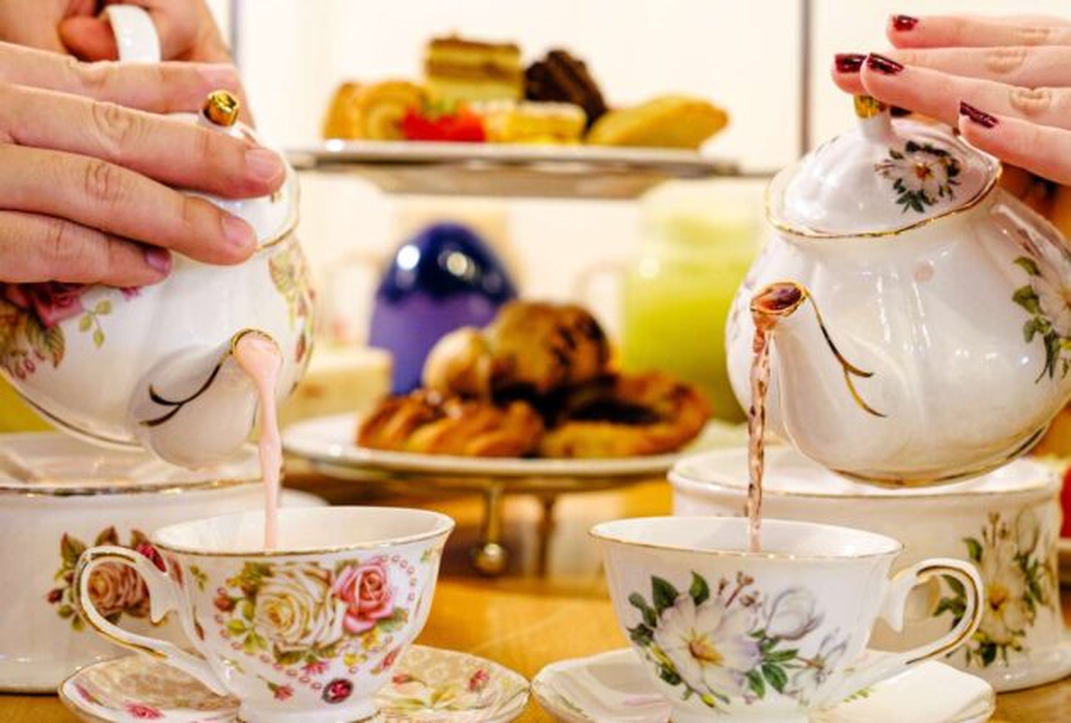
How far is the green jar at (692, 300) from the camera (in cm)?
159.6
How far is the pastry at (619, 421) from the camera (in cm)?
122.3
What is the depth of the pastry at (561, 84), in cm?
133.5
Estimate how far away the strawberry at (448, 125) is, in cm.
123.3
